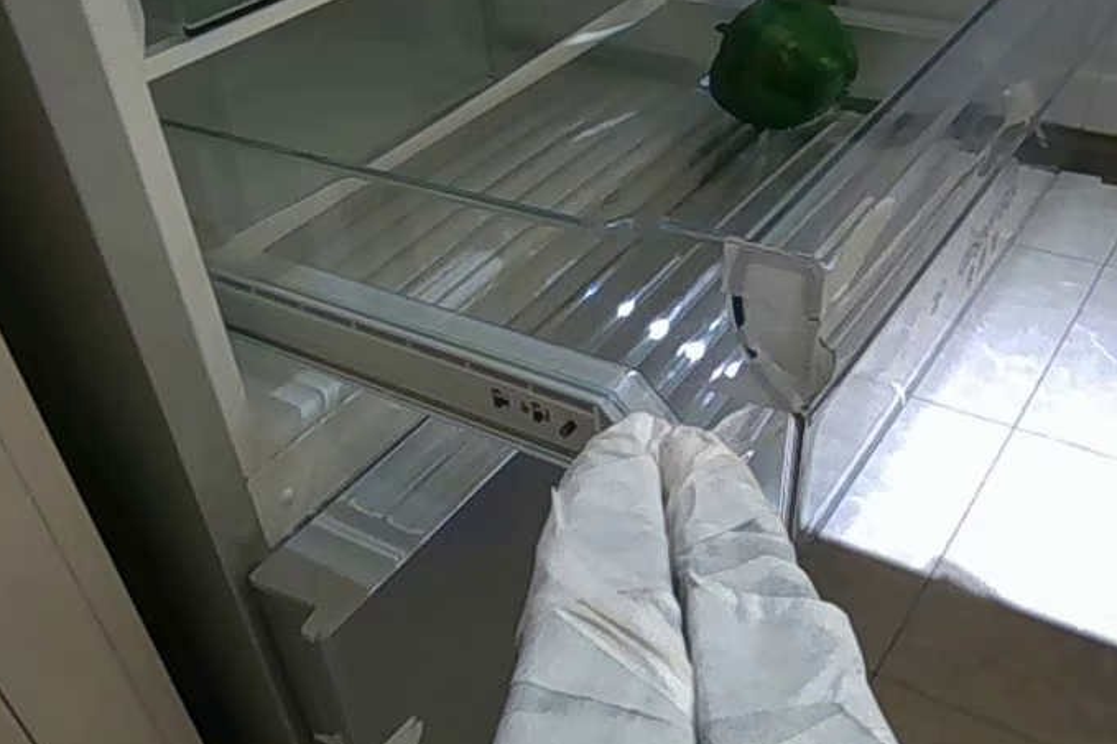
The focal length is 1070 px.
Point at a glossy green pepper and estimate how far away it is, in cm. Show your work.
Pixel: (787, 50)
Opposite edges: (721, 106), (840, 21)
Size in pixels = sqrt((840 - 721)**2 + (106 - 21)**2) = 146 px
Physical size ~ 8.2 cm
Distance from the camera = focal length * physical size / size in pixels = 1070 * 8.2 / 146 = 60.1 cm
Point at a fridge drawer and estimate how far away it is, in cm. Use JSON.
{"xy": [509, 231], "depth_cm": 58.1}
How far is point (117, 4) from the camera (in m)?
0.34
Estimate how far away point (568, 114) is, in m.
0.66
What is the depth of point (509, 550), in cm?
56.7
